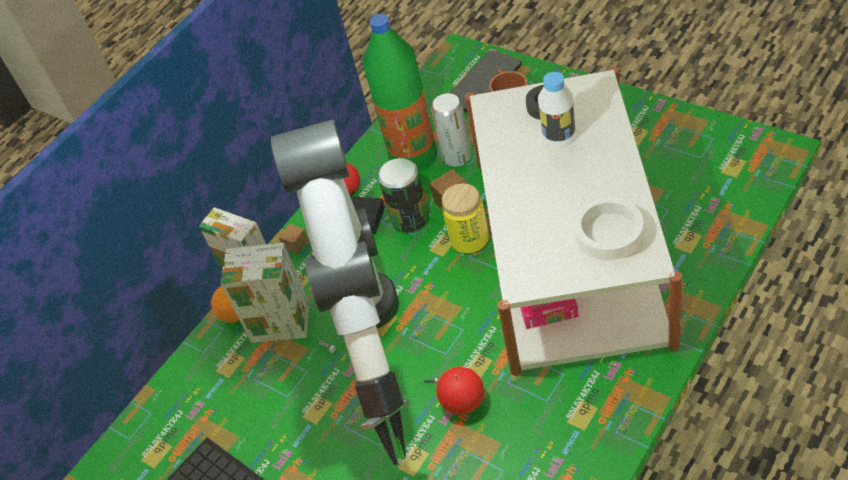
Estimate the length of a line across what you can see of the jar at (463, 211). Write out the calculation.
Real span ~ 11.6 cm
Endpoints: (457, 184), (472, 251)
Span in pixels = sqrt((472 - 457)**2 + (251 - 184)**2) = 69 px
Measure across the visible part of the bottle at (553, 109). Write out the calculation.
Real span ~ 4.9 cm
Endpoints: (540, 111), (573, 108)
Span in pixels = sqrt((573 - 540)**2 + (111 - 108)**2) = 33 px
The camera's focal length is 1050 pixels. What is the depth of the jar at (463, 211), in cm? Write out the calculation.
Distance = focal length * real span / span in pixels = 1050 * 11.6 / 69 = 176.5 cm
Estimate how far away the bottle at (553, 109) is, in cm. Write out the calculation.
Distance = focal length * real span / span in pixels = 1050 * 4.9 / 33 = 155.9 cm
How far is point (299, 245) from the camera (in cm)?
179.7
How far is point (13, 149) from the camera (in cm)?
334.5
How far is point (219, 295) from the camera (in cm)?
170.0
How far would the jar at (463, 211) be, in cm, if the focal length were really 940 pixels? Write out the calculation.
Distance = focal length * real span / span in pixels = 940 * 11.6 / 69 = 158.0 cm
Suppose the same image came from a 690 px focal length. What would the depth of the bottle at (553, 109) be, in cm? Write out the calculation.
Distance = focal length * real span / span in pixels = 690 * 4.9 / 33 = 102.5 cm
